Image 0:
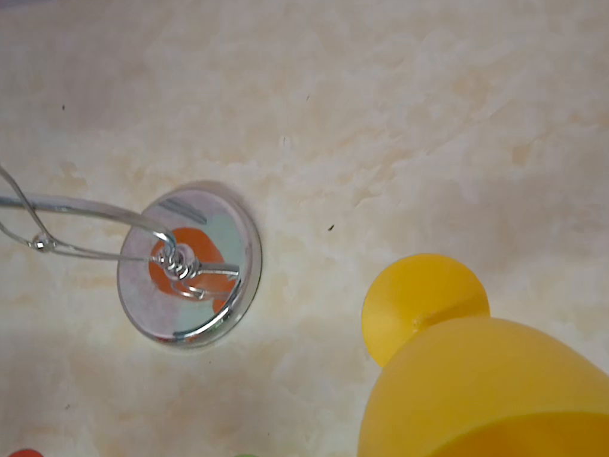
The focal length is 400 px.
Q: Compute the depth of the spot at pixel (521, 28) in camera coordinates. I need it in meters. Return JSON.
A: {"result_m": 0.371}
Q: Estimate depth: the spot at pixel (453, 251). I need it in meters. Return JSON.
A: {"result_m": 0.331}
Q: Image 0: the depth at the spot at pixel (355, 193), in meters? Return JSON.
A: {"result_m": 0.378}
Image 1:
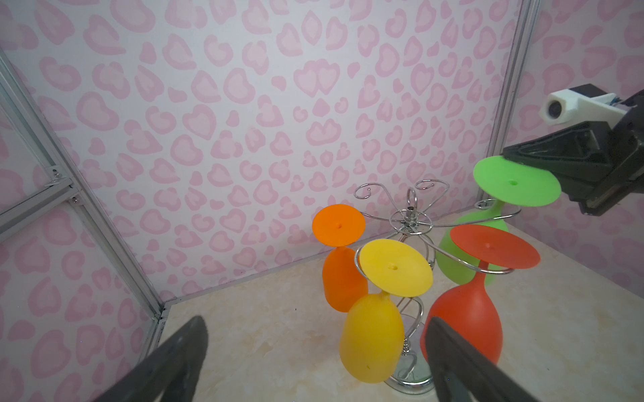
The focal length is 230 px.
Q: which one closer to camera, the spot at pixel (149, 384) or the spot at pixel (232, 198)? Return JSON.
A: {"result": "spot at pixel (149, 384)"}
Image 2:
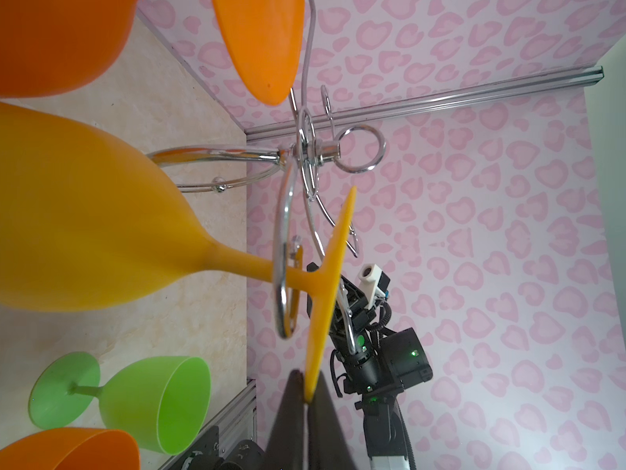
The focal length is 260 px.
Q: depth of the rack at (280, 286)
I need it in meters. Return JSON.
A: {"result_m": 0.067}
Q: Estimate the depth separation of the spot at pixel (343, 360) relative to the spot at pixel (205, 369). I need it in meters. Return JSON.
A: {"result_m": 0.113}
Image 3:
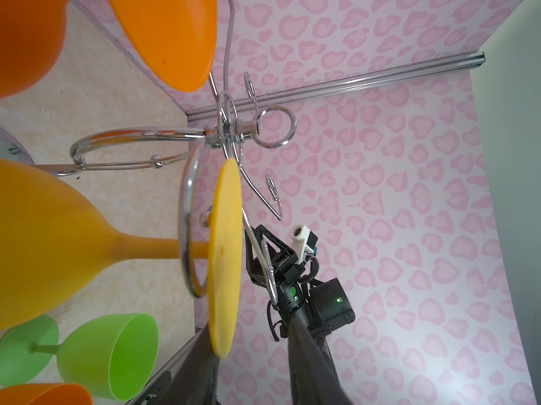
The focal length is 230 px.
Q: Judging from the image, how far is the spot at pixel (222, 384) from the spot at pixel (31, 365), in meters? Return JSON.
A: {"result_m": 0.623}
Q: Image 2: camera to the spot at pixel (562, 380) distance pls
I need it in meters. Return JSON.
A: {"result_m": 0.659}
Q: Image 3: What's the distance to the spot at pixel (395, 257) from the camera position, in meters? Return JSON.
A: {"result_m": 0.743}
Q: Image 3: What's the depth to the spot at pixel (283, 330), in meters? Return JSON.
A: {"result_m": 0.430}
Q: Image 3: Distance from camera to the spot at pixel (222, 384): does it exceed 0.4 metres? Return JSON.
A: {"result": true}
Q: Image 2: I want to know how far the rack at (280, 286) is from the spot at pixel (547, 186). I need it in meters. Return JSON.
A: {"result_m": 0.900}
